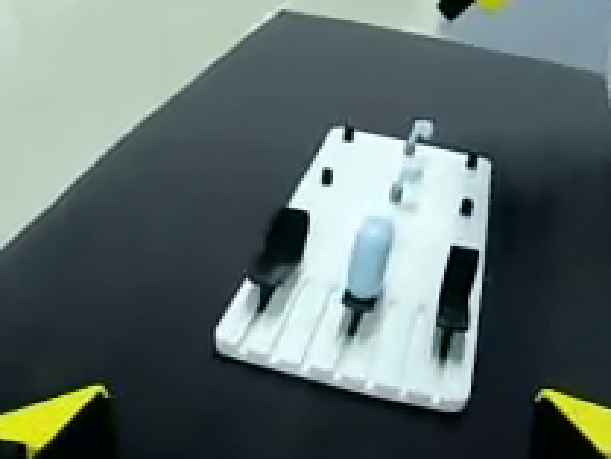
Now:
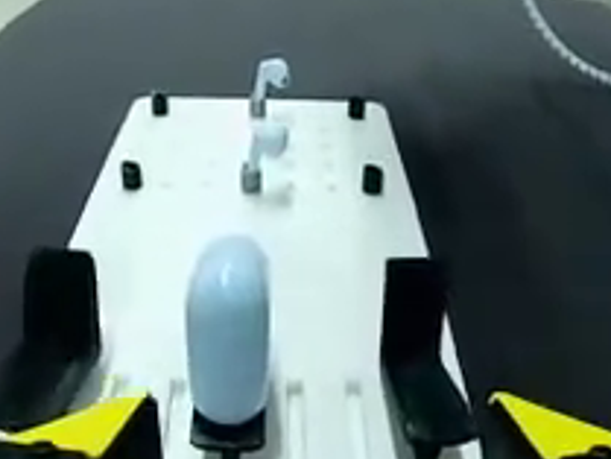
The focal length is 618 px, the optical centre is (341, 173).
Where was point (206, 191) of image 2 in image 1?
[369, 194]
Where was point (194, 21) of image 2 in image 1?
[377, 68]
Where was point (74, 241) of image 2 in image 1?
[294, 205]
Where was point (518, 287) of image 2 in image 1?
[532, 285]
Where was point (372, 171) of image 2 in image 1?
[467, 202]
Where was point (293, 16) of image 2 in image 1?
[453, 78]
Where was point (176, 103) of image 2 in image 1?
[359, 135]
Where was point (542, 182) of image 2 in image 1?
[577, 231]
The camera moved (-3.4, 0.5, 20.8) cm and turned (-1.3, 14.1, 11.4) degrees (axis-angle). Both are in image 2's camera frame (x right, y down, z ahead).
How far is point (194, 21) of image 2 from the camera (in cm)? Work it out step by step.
Match in image 1: (377, 68)
Lens distortion: too large to triangulate
Depth ≈ 56.9 cm
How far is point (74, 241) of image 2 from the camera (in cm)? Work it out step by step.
Match in image 1: (294, 205)
Lens distortion: too large to triangulate
Depth ≈ 26.9 cm
